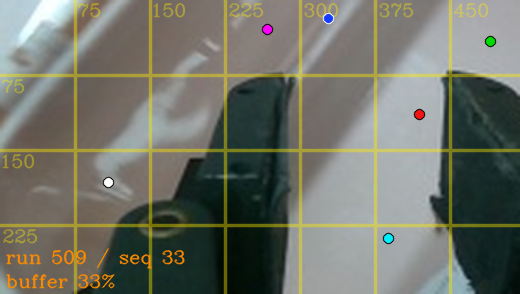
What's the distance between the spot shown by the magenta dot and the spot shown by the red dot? The straight-line distance between the spot shown by the magenta dot and the spot shown by the red dot is 3.1 inches.
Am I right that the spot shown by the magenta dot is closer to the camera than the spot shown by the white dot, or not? No.
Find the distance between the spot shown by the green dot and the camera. The spot shown by the green dot appears at a camera distance of 9.6 inches.
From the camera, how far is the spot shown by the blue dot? The camera's distance to the spot shown by the blue dot comes out to 9.3 inches.
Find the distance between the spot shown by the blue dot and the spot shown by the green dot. The segment joining the spot shown by the blue dot and the spot shown by the green dot has a length of 2.7 inches.
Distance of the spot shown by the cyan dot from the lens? The spot shown by the cyan dot is at a depth of 9.2 inches.
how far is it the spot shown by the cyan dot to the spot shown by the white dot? The distance of the spot shown by the cyan dot from the spot shown by the white dot is about 4.4 inches.
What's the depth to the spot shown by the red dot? The spot shown by the red dot is at a depth of 9.5 inches.
